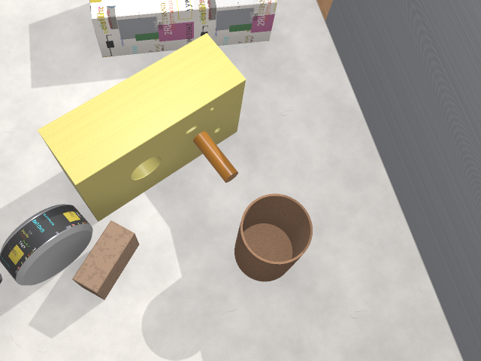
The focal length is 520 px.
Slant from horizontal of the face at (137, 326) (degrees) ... 0
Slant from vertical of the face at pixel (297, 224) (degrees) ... 1
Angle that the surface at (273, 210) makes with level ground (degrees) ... 89
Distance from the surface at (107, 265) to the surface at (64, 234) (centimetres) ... 5
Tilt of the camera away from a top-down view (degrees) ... 22
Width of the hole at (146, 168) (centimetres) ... 4
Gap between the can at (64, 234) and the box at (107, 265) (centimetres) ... 1
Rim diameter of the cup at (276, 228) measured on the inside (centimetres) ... 6
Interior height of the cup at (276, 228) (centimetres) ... 9
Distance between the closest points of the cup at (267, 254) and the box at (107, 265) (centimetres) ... 10
